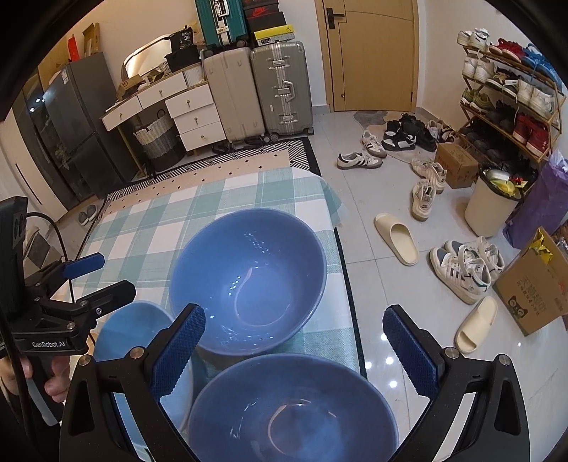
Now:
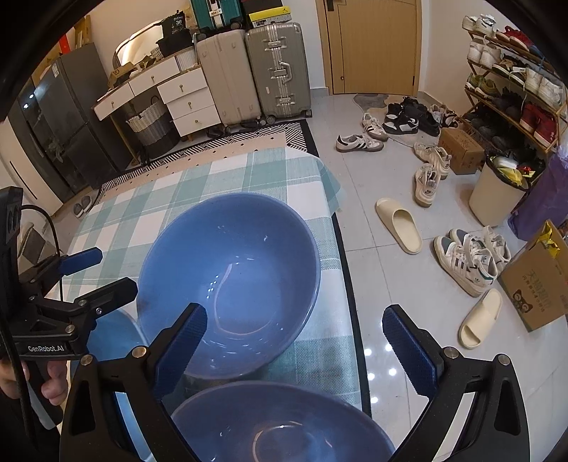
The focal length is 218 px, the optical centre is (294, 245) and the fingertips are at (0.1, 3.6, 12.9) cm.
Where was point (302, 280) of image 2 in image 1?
[311, 281]
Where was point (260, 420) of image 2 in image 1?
[277, 397]
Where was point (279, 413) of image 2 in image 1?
[294, 389]
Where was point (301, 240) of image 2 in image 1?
[311, 247]
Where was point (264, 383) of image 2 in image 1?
[281, 355]
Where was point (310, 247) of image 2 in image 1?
[318, 251]
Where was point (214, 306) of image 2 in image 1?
[235, 302]
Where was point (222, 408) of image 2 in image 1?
[245, 383]
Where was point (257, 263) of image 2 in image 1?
[271, 268]
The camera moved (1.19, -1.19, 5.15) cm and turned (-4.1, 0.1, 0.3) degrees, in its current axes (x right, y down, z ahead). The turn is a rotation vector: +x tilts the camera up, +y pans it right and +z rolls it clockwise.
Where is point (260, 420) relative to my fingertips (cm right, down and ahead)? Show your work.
Same point in image 1: (277, 397)
Lens distortion: too large to triangulate
Depth ≈ 15.2 cm
Right of the camera ≈ -3.2 cm
Down from the camera ≈ 16.2 cm
Offset = (right, down, depth) − fingertips = (-3.2, 16.2, 15.2) − (0.1, 3.6, 12.9) = (-3.3, 12.6, 2.3) cm
Would closing now pinch that exact spot? no
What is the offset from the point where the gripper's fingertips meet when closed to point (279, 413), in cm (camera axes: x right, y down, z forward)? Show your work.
Same point in image 1: (294, 389)
Lens distortion: too large to triangulate
Depth ≈ 14.8 cm
Right of the camera ≈ -1.3 cm
Down from the camera ≈ 14.6 cm
Offset = (right, down, depth) − fingertips = (-1.3, 14.6, 14.8) − (0.1, 3.6, 12.9) = (-1.4, 11.0, 1.9) cm
Would closing now pinch that exact spot? no
